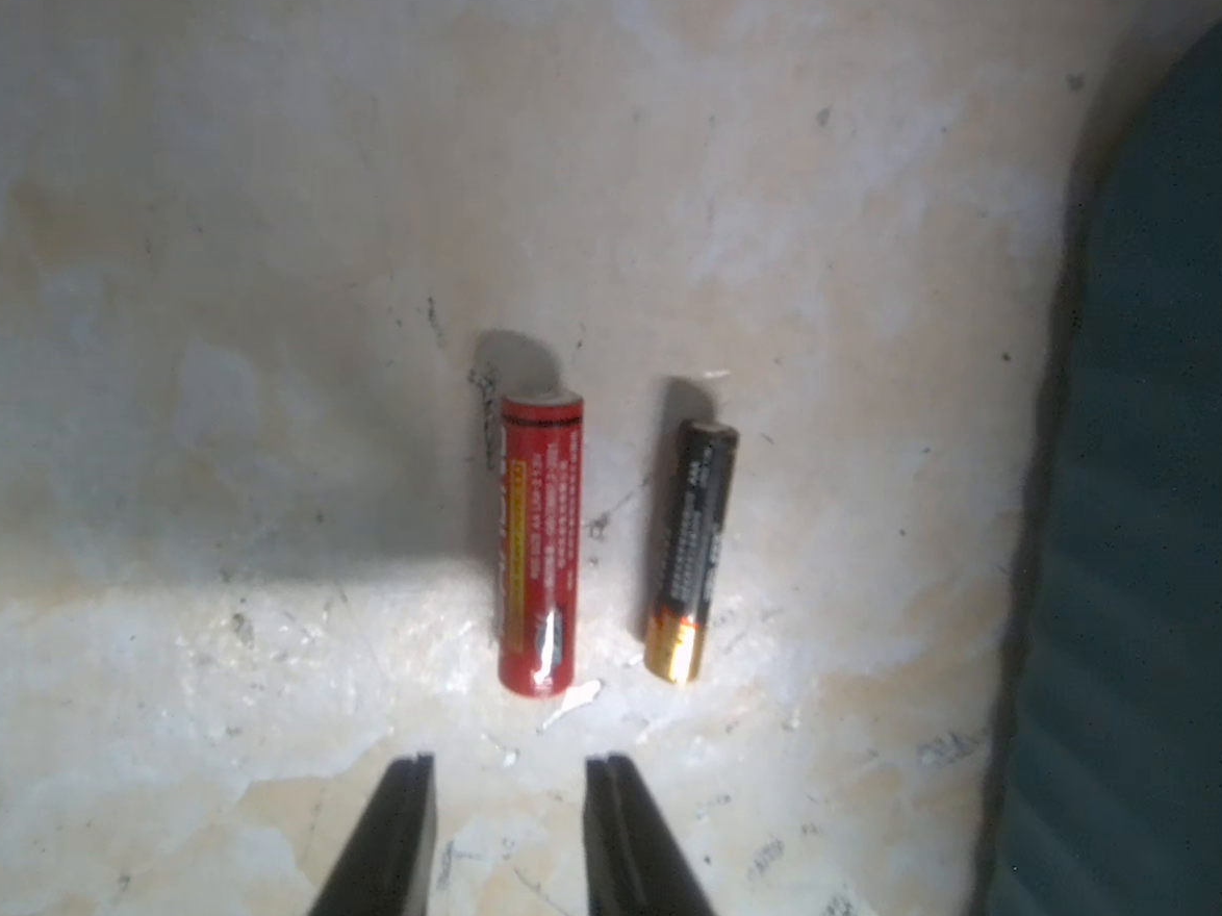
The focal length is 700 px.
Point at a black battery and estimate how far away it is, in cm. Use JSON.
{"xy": [687, 554], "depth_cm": 11.7}
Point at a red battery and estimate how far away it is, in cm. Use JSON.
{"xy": [540, 544], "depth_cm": 11.1}
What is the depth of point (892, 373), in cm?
12.4
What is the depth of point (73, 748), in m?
0.123
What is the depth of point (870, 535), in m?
0.131
